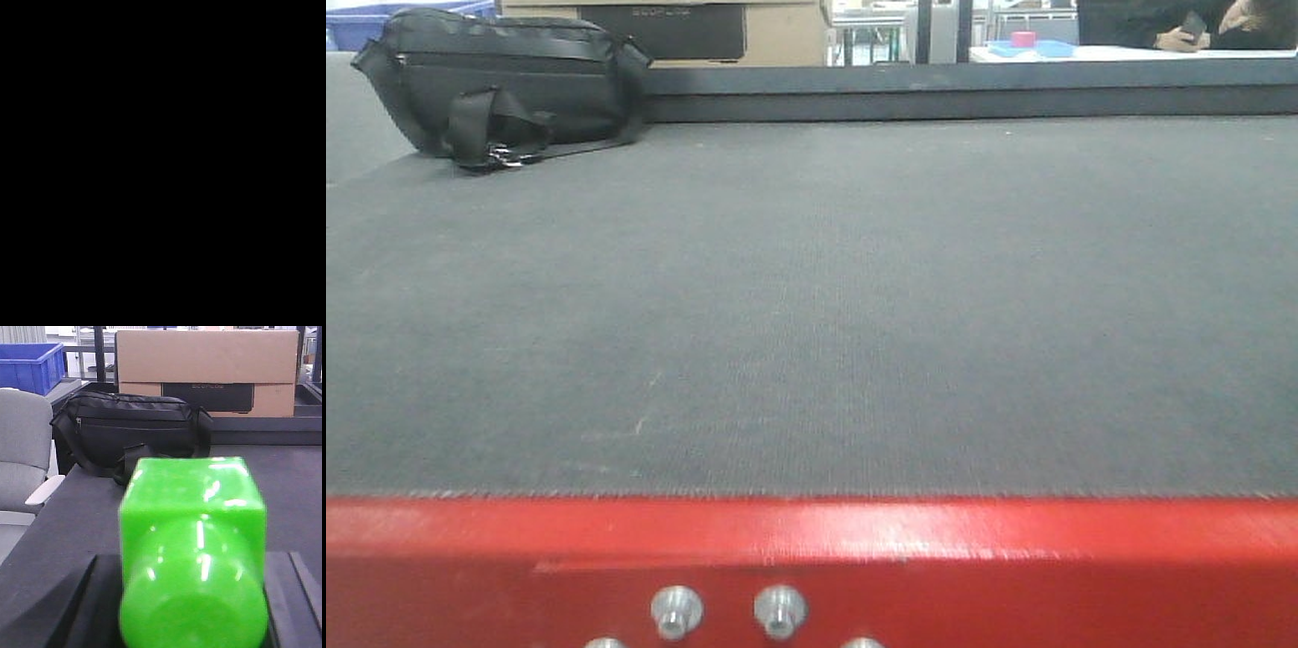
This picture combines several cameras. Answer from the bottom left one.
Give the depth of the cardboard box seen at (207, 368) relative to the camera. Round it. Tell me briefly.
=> Approximately 100 cm.
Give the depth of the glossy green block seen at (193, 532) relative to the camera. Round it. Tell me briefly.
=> Approximately 8 cm.
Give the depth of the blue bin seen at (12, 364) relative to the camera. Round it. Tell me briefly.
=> Approximately 155 cm.
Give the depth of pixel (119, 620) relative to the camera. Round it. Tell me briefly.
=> Approximately 8 cm.
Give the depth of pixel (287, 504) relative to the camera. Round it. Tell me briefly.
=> Approximately 76 cm.
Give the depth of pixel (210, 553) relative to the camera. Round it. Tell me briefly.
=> Approximately 8 cm.
